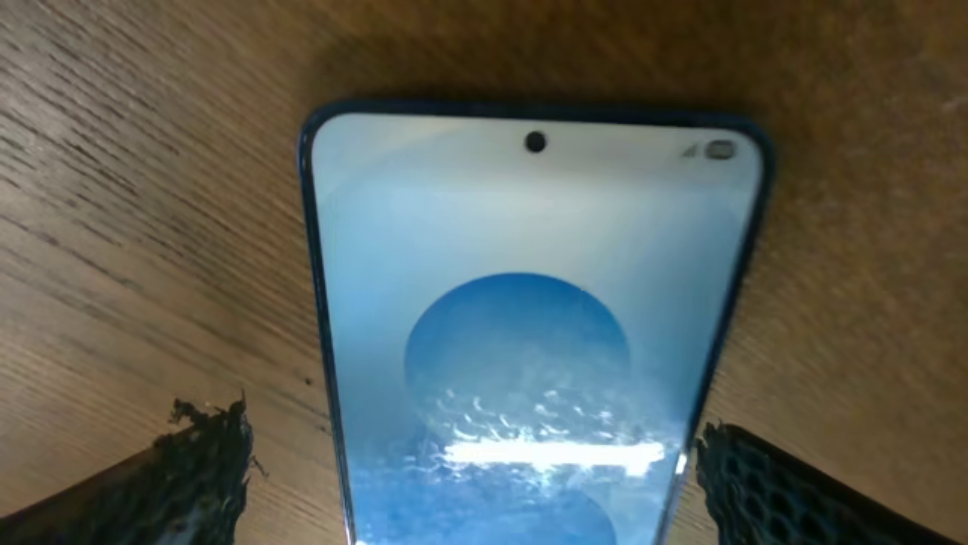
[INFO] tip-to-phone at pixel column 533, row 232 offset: Right 10 millimeters, up 38 millimeters and forward 16 millimeters.
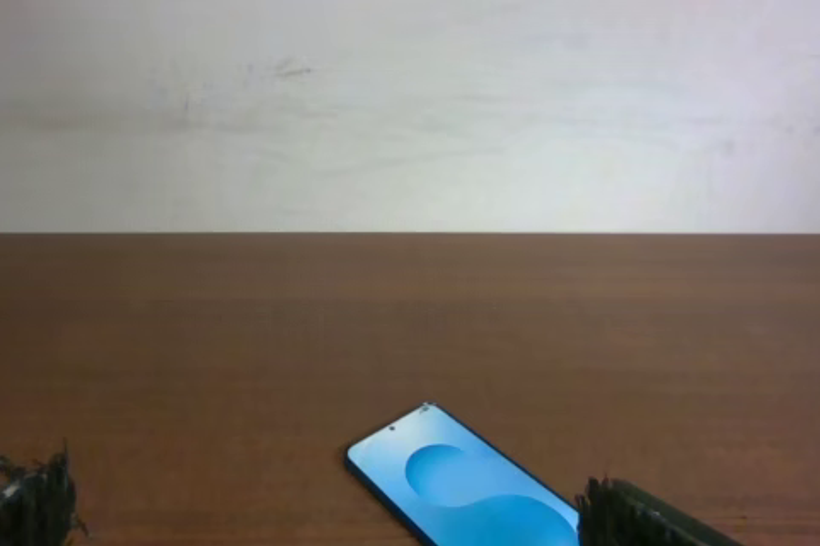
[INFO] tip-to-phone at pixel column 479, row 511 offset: Right 76 millimeters, down 155 millimeters and forward 146 millimeters.
